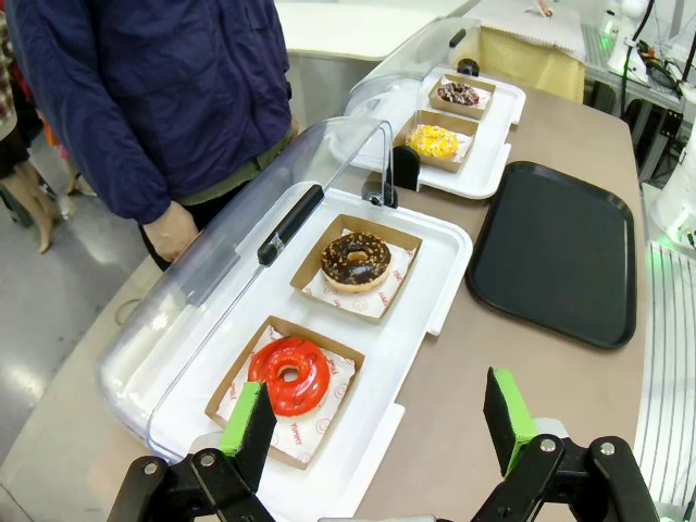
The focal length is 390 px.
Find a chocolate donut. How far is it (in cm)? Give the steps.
Pixel: (356, 260)
Edges: (326, 277), (386, 247)
Apparent size = √((386 - 326)² + (277 - 247)²) = 67 px
Actual size ≈ 9.3 cm
Distance from the camera = focal length · actual size / apparent size = 390 · 9.3 / 67 = 54.1 cm
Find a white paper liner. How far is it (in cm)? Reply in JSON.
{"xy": [298, 435], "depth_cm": 40.0}
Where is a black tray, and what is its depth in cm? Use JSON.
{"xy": [551, 263], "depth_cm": 53.9}
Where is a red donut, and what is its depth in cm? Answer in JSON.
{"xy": [294, 397], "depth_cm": 39.3}
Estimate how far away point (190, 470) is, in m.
0.100
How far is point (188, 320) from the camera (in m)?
0.283
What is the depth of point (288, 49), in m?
1.114
